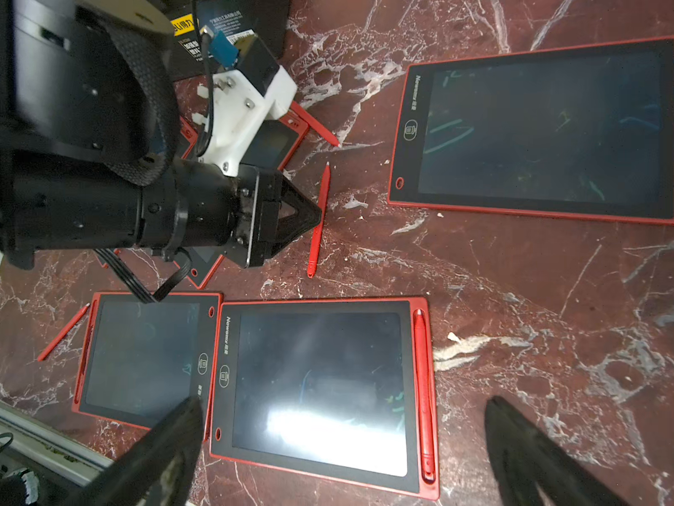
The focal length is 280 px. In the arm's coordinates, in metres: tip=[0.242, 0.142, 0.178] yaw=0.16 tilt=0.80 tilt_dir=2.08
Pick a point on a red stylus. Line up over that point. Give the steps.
Red stylus: at (327, 171)
Going straight down, the gripper lands at: (405, 365)
Gap right in the picture ≈ -0.073 m
Gap up in the picture ≈ 0.183 m
Picture right, in the arm's axes = (cos(yaw), sin(yaw)) = (cos(0.16), sin(0.16)) = (0.987, 0.159)
Picture up, in the arm's axes = (-sin(yaw), cos(yaw)) = (-0.159, 0.987)
Move = gap right · picture right + gap up · picture up = -0.073 · (0.987, 0.159) + 0.183 · (-0.159, 0.987) = (-0.101, 0.169) m
Goal = tip + move = (0.242, 0.142) + (-0.101, 0.169) = (0.141, 0.311) m
Length of the move = √((-0.101)² + 0.169²) = 0.197 m
Lined up to begin with (within 0.02 m)? 0.197 ≥ 0.02, so no
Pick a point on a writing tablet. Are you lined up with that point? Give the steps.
Writing tablet: at (324, 387)
Going straight down, the gripper lands at: (405, 365)
Gap right in the picture ≈ -0.074 m
Gap up in the picture ≈ -0.020 m
Picture right, in the arm's axes = (cos(yaw), sin(yaw)) = (cos(0.16), sin(0.16)) = (0.987, 0.159)
Picture up, in the arm's axes = (-sin(yaw), cos(yaw)) = (-0.159, 0.987)
Move = gap right · picture right + gap up · picture up = -0.074 · (0.987, 0.159) + (-0.020) · (-0.159, 0.987) = (-0.070, -0.032) m
Goal = tip + move = (0.242, 0.142) + (-0.070, -0.032) = (0.172, 0.110) m
Length of the move = √((-0.070)² + (-0.032)²) = 0.077 m
Lined up (within 0.02 m)? 0.077 ≥ 0.02, so no
